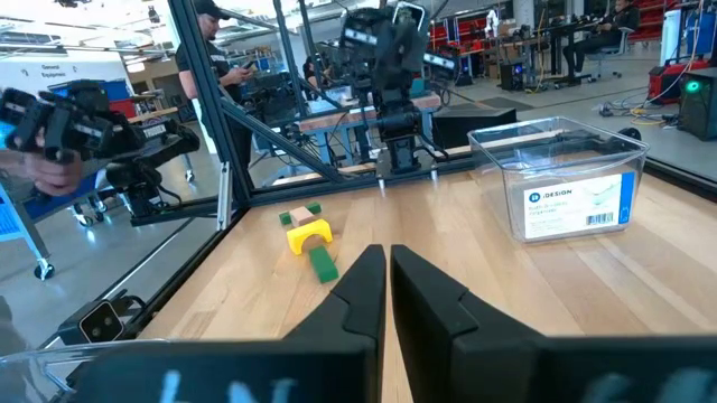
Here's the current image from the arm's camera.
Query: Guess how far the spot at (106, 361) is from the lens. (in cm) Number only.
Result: 3.4
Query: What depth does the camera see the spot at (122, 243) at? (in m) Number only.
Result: 3.103
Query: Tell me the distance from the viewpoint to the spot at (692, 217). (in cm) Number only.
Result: 41.5
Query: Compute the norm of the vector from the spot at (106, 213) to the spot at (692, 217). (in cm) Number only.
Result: 468.1
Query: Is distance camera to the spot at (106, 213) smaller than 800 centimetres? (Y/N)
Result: Y.
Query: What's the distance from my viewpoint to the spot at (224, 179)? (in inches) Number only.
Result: 29.3
